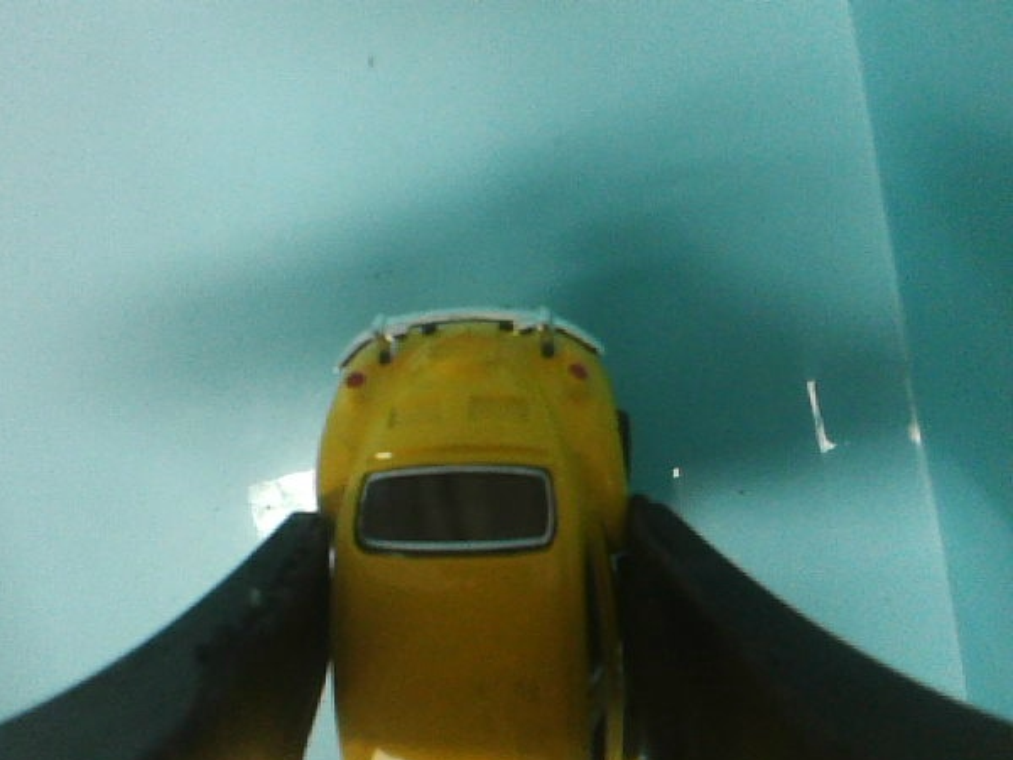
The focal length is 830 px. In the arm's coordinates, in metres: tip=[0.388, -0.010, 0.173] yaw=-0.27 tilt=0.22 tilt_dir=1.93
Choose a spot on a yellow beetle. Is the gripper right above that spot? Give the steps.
Yellow beetle: at (473, 576)
Going straight down, the gripper lands at: (470, 608)
Gap right in the picture ≈ 0.001 m
Gap up in the picture ≈ 0.010 m
Picture right, in the arm's axes = (cos(yaw), sin(yaw)) = (cos(-0.27), sin(-0.27)) = (0.964, -0.267)
Picture up, in the arm's axes = (-sin(yaw), cos(yaw)) = (0.267, 0.964)
Move = gap right · picture right + gap up · picture up = 0.001 · (0.964, -0.267) + 0.010 · (0.267, 0.964) = (0.004, 0.009) m
Target = tip + move = (0.388, -0.010) + (0.004, 0.009) = (0.392, -0.001) m
Distance to move = √(0.004² + 0.009²) = 0.010 m
Lined up (within 0.02 m)? 0.010 < 0.02, so yes
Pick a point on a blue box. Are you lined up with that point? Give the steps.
Blue box: at (137, 254)
Going straight down, the gripper lands at: (470, 608)
Gap right in the picture ≈ -0.072 m
Gap up in the picture ≈ 0.044 m
Picture right, in the arm's axes = (cos(yaw), sin(yaw)) = (cos(-0.27), sin(-0.27)) = (0.964, -0.267)
Picture up, in the arm's axes = (-sin(yaw), cos(yaw)) = (0.267, 0.964)
Move = gap right · picture right + gap up · picture up = -0.072 · (0.964, -0.267) + 0.044 · (0.267, 0.964) = (-0.058, 0.062) m
Target = tip + move = (0.388, -0.010) + (-0.058, 0.062) = (0.330, 0.052) m
Distance to move = √((-0.058)² + 0.062²) = 0.085 m
Lined up (within 0.02 m)? 0.085 ≥ 0.02, so no
